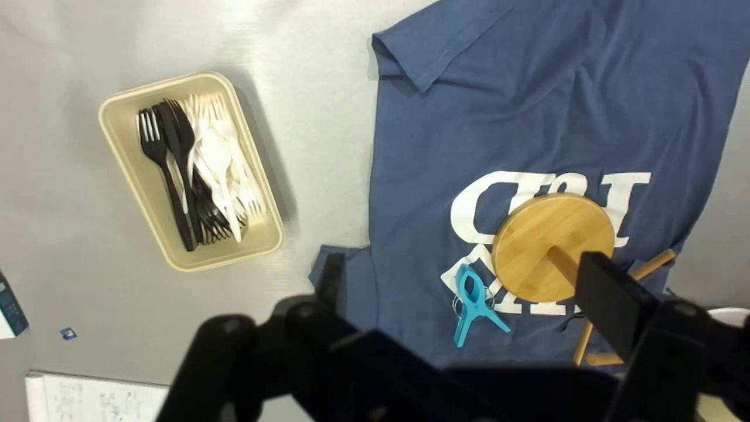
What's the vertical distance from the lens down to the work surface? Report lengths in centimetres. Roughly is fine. 53
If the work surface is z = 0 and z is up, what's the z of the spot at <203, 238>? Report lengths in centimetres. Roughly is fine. 2
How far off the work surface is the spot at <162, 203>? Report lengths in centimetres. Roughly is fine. 2
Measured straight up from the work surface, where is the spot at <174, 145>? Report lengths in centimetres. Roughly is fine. 2
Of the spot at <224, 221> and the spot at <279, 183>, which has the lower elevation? spot at <279, 183>
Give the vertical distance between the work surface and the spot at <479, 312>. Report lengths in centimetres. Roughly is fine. 2
